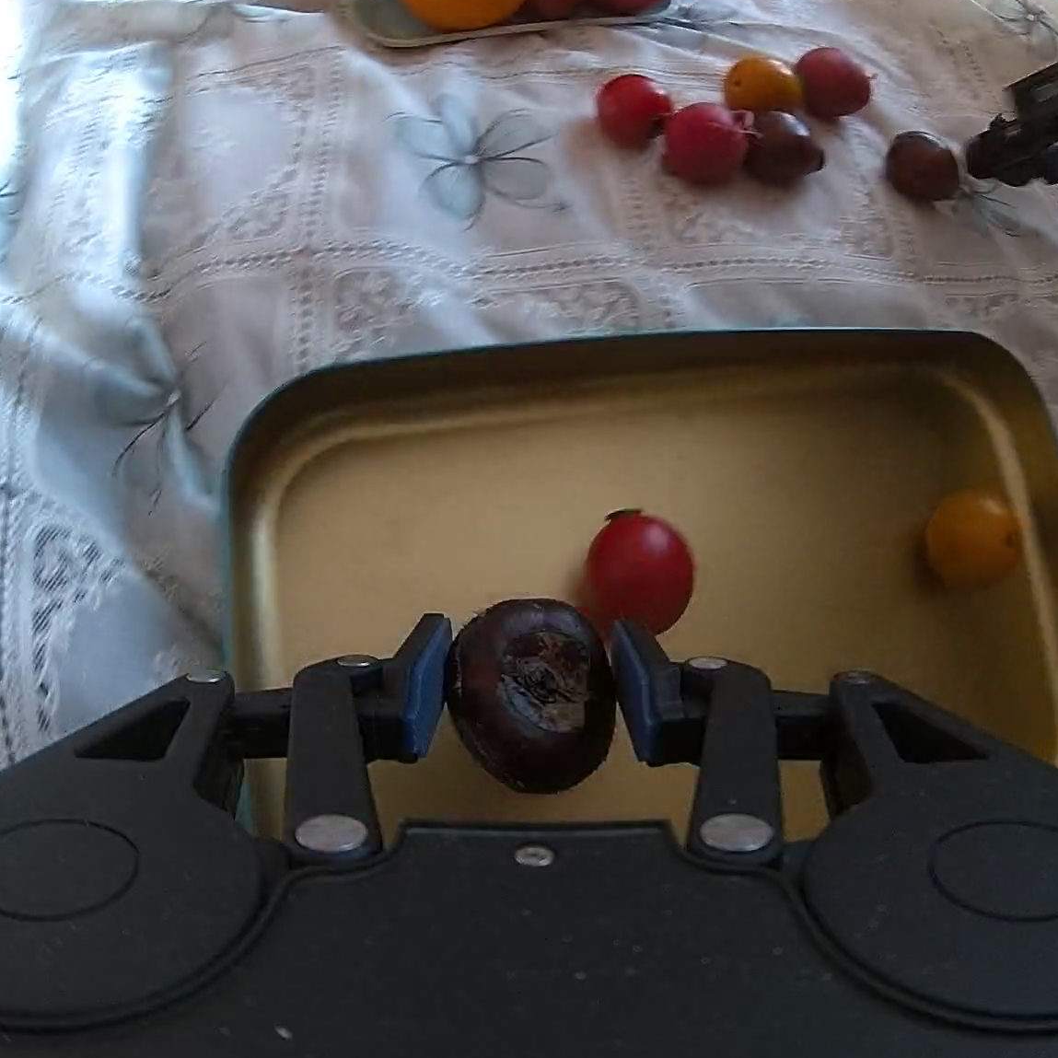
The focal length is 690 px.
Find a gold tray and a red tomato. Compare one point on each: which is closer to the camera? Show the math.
Gold tray: at (365, 479), depth ≈ 22.0 cm
Red tomato: at (640, 572), depth ≈ 19.1 cm
Compare the depths: 19.1 < 22.0
Closer: red tomato
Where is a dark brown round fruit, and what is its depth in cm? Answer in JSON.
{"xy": [530, 703], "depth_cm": 12.8}
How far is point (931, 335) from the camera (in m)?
0.237
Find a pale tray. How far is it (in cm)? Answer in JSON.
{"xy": [419, 34], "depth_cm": 30.1}
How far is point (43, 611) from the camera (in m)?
0.157
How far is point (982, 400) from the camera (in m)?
0.262
